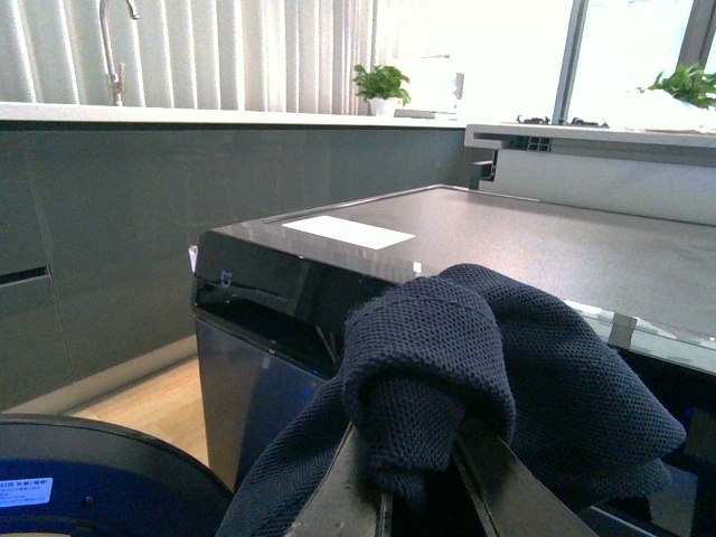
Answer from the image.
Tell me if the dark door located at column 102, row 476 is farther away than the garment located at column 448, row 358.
yes
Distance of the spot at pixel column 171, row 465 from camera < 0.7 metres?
yes
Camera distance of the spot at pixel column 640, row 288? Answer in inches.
13.8 inches
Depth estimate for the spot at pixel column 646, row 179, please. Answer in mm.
689 millimetres
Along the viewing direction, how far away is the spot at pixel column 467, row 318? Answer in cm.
7.4 centimetres
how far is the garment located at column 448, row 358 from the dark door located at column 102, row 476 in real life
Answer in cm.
43.2 centimetres
